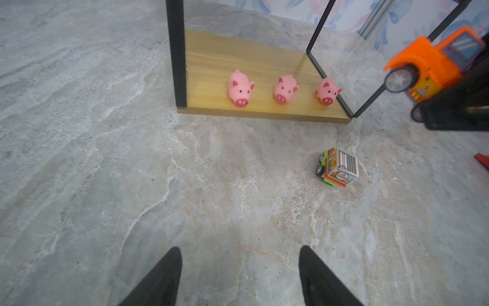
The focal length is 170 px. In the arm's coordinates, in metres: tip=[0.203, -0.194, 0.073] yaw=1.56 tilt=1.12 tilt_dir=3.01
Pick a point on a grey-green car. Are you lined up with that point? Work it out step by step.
Grey-green car: at (339, 168)
Spot straight below the gripper: (220, 268)
Error right in the image ~ 0.121 m
Error up in the image ~ 0.087 m
Image right, in the arm's axes = (cos(yaw), sin(yaw)) = (cos(1.56), sin(1.56)) = (0.011, 1.000)
Image up, in the arm's axes = (-sin(yaw), cos(yaw)) = (-1.000, 0.011)
Move = error right * image right + error up * image up = 0.121 * (0.011, 1.000) + 0.087 * (-1.000, 0.011) = (-0.086, 0.122) m
Target = tip + move = (0.203, -0.194) + (-0.086, 0.122) = (0.117, -0.072) m
Distance to move = sqrt((-0.086)**2 + 0.122**2) = 0.149 m
Lined up (within 0.02 m)? 0.149 >= 0.02, so no
